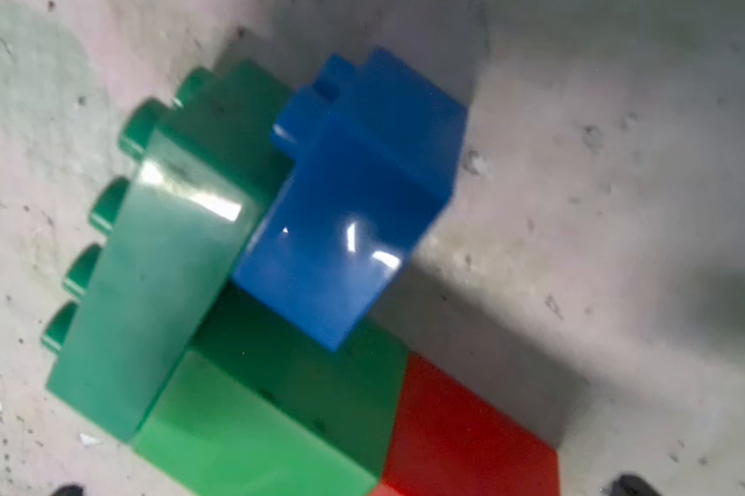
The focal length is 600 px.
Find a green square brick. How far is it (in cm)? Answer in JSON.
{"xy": [269, 424], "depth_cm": 10.5}
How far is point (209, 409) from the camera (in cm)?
10.7
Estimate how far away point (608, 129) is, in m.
0.100
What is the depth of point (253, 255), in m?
0.088
